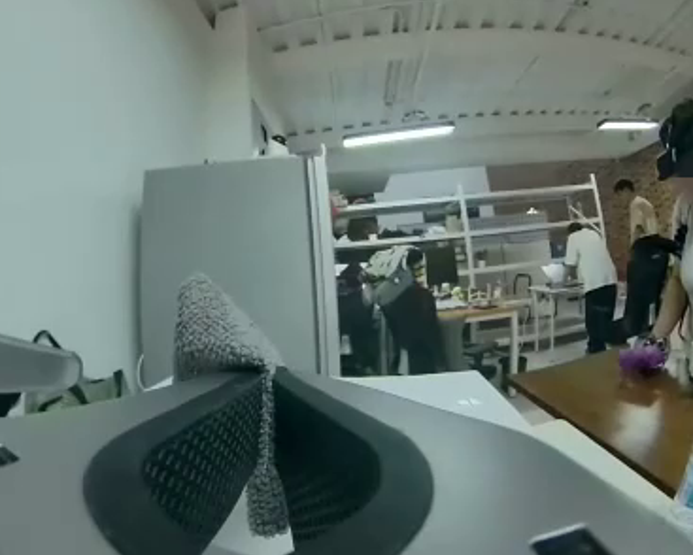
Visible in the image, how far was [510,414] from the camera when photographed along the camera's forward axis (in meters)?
0.338

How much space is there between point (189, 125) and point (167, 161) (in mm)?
343

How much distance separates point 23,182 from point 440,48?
9.965 ft

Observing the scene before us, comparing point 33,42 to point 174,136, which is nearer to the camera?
point 33,42

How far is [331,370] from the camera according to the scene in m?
0.850

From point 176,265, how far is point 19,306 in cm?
46.0

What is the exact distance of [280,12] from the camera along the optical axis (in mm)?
1578

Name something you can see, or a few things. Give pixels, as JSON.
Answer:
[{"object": "cloth", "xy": [212, 319]}]

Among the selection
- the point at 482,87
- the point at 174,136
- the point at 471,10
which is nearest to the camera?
the point at 174,136

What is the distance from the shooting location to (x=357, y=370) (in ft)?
9.104

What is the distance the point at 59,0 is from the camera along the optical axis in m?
0.320

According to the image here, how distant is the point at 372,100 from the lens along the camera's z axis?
10.200 feet

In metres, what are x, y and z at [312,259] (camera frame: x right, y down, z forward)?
(-0.099, -0.052, 0.846)

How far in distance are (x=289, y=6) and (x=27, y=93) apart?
2.049 meters

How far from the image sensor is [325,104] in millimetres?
3060

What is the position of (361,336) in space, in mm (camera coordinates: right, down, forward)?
(144, 544, 2694)

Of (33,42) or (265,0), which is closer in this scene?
(33,42)

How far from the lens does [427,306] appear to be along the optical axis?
1.789 m
